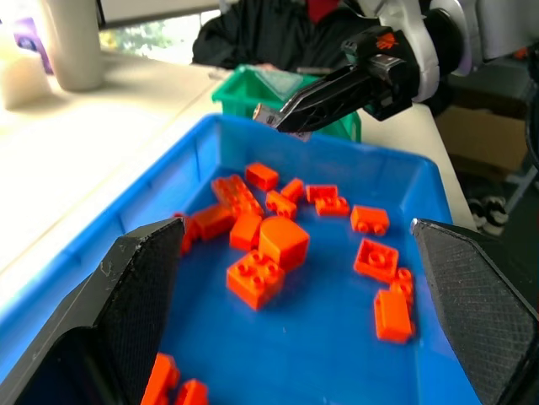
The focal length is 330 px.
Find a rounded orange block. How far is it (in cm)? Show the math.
Location: (283, 242)
Endpoints: (261, 225), (305, 258)
Size in the image = √((305 − 261)² + (258 − 225)²) = 55 px
Real size ≈ 4.3 cm
Distance = focal length × real size ÷ size in the image = 330 × 4.3 ÷ 55 = 25.8 cm
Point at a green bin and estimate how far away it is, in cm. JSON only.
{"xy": [246, 89], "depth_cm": 45.0}
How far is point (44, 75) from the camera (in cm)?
47.9
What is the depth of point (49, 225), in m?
0.279
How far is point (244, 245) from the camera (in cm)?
26.4
